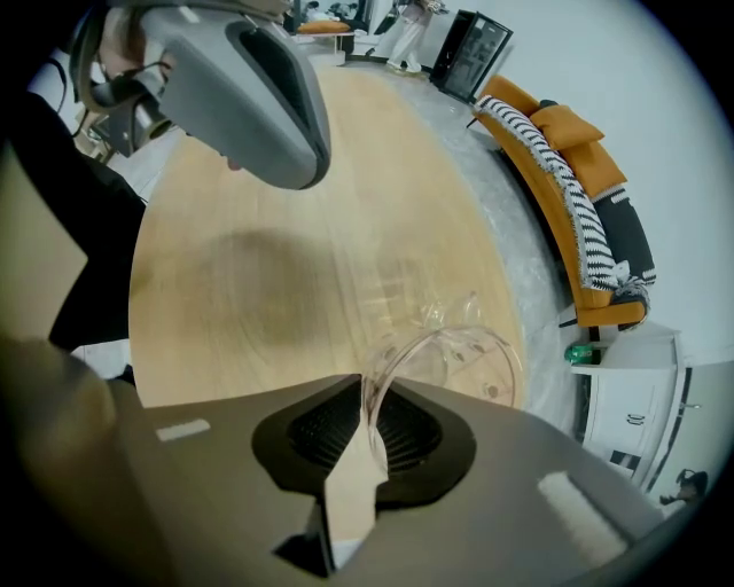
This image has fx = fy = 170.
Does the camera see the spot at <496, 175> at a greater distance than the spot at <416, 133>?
yep
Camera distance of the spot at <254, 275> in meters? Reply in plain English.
The spot at <254, 275> sits about 0.14 meters away.
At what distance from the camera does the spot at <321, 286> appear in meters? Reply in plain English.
Close to 0.15 meters.
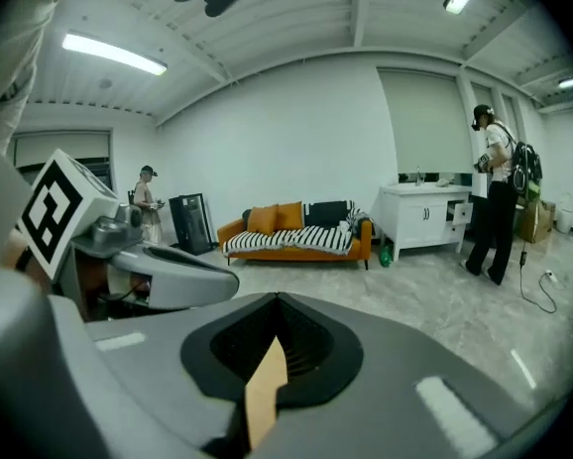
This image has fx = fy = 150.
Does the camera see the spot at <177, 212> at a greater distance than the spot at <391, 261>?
yep
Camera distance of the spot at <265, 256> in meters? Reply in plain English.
The spot at <265, 256> sits about 1.58 meters away.
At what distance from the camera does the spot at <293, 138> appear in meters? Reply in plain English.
Close to 1.74 meters.
